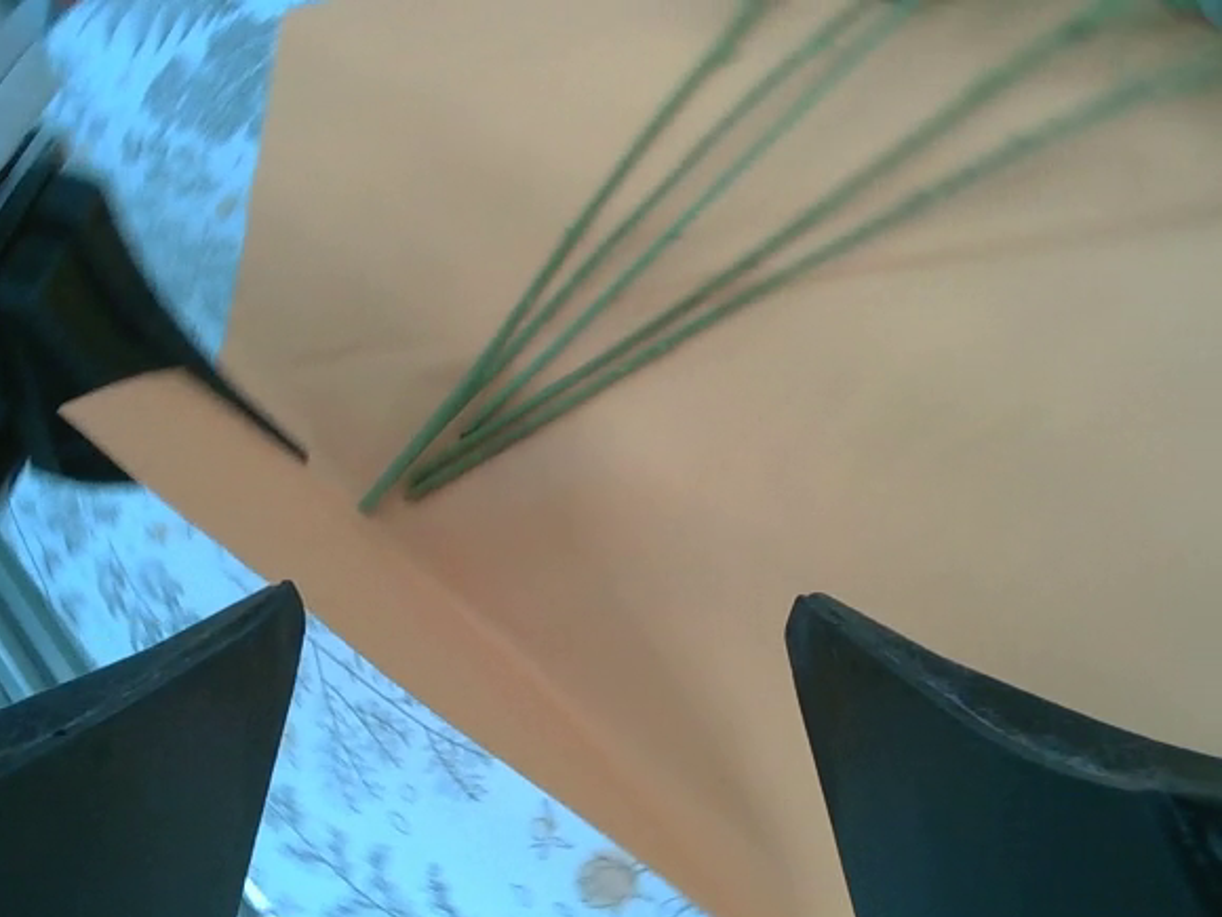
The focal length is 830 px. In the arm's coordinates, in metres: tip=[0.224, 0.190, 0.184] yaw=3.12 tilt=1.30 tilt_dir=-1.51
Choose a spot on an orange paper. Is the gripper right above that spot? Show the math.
Orange paper: at (953, 437)
Where the gripper would land: (677, 742)
Error right in the image ≈ 0.112 m
Error up in the image ≈ 0.109 m
Image right, in the arm's axes = (cos(yaw), sin(yaw)) = (cos(3.12), sin(3.12)) = (-1.000, 0.022)
Image up, in the arm's axes = (-sin(yaw), cos(yaw)) = (-0.022, -1.000)
Move = error right · image right + error up · image up = 0.112 · (-1.000, 0.022) + 0.109 · (-0.022, -1.000) = (-0.114, -0.107) m
Goal = tip + move = (0.224, 0.190) + (-0.114, -0.107) = (0.110, 0.083) m
Distance to move = √((-0.114)² + (-0.107)²) = 0.156 m
Lined up (within 0.02 m)? 0.156 ≥ 0.02, so no
